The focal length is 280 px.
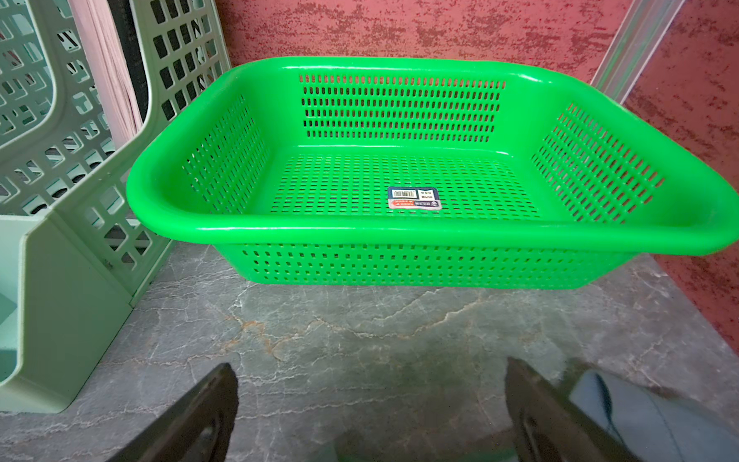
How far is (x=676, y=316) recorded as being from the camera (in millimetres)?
224

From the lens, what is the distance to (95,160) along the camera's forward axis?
259 mm

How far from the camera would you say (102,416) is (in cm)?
16.6

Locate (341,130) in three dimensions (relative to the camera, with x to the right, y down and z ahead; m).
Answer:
(-0.035, -0.116, 0.342)

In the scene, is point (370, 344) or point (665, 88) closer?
point (370, 344)

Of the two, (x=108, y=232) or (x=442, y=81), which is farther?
(x=442, y=81)

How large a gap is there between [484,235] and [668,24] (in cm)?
39.4

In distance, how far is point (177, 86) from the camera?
0.248 metres

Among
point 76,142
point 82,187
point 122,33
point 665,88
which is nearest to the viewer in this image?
point 82,187

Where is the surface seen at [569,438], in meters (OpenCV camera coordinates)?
(0.047, 0.045, 0.069)

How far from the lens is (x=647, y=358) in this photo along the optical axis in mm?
201

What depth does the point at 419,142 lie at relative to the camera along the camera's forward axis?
352 millimetres

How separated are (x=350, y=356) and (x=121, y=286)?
0.555 ft

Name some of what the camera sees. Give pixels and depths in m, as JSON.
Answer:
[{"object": "grey-blue shirt", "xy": [646, 418], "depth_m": 0.176}, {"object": "basket", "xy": [403, 234], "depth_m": 0.143}]

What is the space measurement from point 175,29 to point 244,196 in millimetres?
150

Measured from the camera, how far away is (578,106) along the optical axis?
27.1 centimetres

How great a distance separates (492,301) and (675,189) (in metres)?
0.139

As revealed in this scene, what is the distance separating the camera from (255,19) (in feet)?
1.144
